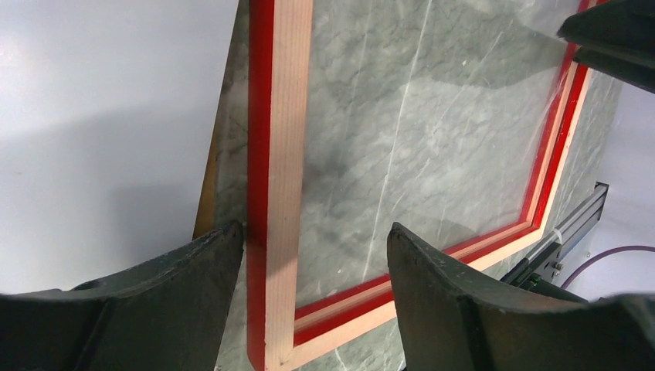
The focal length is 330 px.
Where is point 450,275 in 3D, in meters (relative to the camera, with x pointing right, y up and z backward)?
(0.032, -0.023, -0.087)

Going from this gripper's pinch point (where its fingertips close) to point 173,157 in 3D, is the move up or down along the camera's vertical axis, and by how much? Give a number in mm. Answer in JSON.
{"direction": "up", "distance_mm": 29}

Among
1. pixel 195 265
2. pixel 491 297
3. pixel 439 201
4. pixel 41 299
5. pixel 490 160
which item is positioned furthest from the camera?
pixel 490 160

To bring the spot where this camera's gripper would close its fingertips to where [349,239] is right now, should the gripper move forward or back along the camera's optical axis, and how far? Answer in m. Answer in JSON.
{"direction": "forward", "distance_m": 0.052}

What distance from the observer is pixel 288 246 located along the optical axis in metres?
0.151

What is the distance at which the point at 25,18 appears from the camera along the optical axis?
89 millimetres

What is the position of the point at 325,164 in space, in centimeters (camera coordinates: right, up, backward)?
(-0.1, 1.2, -17.3)

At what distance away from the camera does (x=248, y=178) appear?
0.146m

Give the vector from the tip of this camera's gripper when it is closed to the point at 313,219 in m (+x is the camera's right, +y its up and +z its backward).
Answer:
(-0.001, 0.001, -0.029)

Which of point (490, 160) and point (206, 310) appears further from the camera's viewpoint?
point (490, 160)

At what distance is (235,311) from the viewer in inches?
6.52

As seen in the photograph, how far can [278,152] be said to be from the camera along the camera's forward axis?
0.135 metres

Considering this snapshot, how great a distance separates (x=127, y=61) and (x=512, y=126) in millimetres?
289

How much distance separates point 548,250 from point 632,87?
27.1 centimetres

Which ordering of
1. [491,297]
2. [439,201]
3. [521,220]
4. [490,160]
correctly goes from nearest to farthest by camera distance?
1. [491,297]
2. [439,201]
3. [490,160]
4. [521,220]

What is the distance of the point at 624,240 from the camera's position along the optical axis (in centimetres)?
56.8

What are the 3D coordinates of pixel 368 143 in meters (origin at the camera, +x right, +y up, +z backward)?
(0.023, 0.025, -0.186)

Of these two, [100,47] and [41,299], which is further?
[100,47]

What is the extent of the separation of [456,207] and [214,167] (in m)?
0.201

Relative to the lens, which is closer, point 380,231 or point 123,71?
point 123,71

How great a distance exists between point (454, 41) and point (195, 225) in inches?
7.23

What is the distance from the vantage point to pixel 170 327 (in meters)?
0.083

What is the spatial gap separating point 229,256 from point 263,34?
3.40 inches

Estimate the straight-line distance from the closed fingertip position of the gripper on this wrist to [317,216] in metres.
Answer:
0.031

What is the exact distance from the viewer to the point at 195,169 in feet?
0.425

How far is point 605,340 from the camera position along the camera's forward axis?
3.7cm

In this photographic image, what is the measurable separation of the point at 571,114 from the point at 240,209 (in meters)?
0.364
